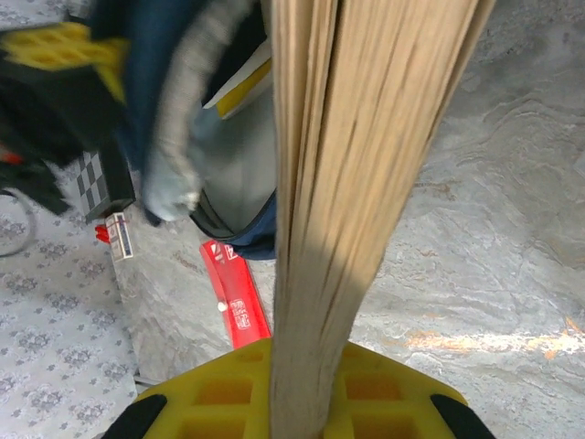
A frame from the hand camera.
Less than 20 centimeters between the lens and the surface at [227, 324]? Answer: no
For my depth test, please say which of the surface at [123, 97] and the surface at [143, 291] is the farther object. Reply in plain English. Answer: That's the surface at [143, 291].
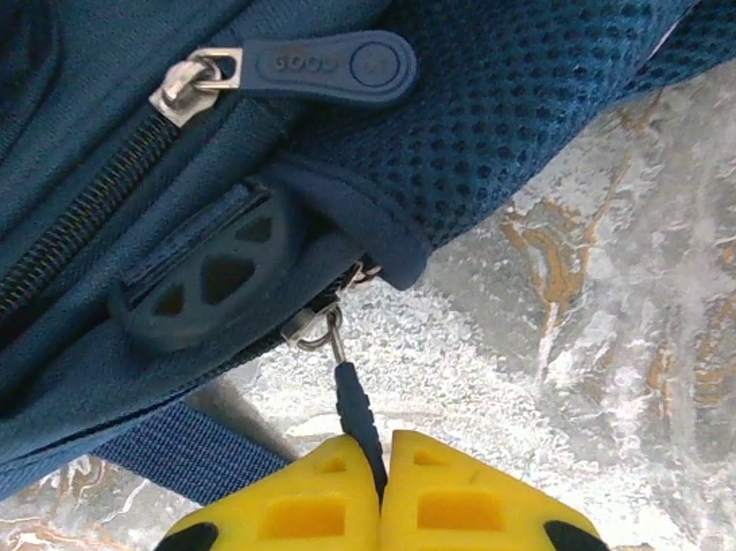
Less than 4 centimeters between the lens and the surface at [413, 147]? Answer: no
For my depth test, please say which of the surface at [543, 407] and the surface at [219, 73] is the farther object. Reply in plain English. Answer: That's the surface at [543, 407].
